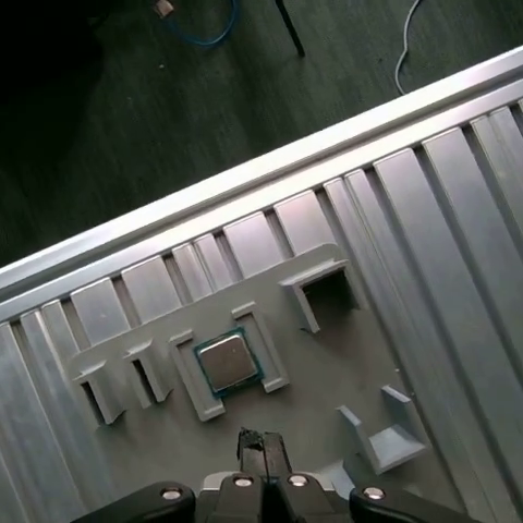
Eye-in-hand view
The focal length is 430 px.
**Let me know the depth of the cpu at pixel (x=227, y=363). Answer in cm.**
I'd say 28.5 centimeters.

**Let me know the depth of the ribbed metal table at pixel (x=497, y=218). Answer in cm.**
I'd say 31.2 centimeters.

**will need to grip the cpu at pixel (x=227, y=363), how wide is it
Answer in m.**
I'd say 0.034 meters.

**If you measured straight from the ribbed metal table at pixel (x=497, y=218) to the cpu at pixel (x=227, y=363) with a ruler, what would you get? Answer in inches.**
It's about 8.7 inches.

